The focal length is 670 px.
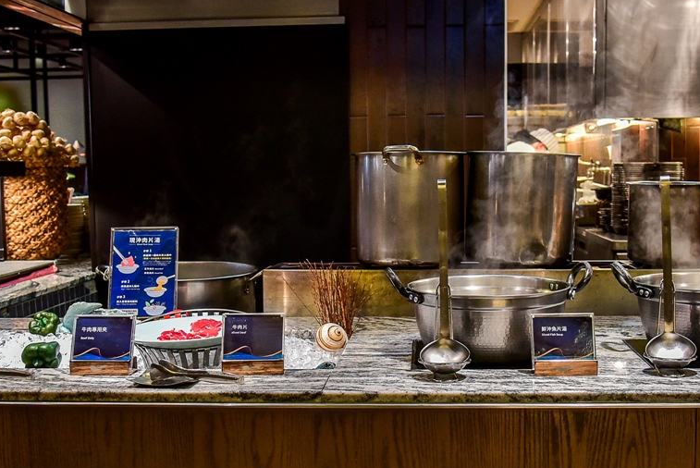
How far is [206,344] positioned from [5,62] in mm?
12792

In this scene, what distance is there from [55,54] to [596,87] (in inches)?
301

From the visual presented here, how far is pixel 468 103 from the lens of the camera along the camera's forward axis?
322cm

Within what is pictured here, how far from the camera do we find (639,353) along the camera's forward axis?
1.57 m

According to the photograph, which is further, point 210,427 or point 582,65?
point 582,65

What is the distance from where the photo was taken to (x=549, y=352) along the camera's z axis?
4.63 feet

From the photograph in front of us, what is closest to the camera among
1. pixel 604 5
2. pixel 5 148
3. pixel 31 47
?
pixel 5 148

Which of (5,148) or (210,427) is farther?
(5,148)

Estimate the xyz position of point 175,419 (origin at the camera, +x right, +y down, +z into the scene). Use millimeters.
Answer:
(-357, 385, 1462)

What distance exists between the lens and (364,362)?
5.29 ft

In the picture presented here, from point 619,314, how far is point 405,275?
26.5 inches

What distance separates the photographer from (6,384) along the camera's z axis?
1544mm

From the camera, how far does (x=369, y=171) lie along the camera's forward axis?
6.44 ft

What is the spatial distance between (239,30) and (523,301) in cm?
245

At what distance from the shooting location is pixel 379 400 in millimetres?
1377

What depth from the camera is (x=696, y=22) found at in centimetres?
385

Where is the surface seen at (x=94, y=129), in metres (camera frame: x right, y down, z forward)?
(-1.28, -0.54, 3.58)

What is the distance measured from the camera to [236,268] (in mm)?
2204

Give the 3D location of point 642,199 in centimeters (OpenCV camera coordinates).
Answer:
(90, -11, 196)

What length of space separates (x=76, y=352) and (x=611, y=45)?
3.54m

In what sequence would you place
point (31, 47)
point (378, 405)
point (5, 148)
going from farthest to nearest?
1. point (31, 47)
2. point (5, 148)
3. point (378, 405)

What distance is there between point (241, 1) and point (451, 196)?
1.89 metres
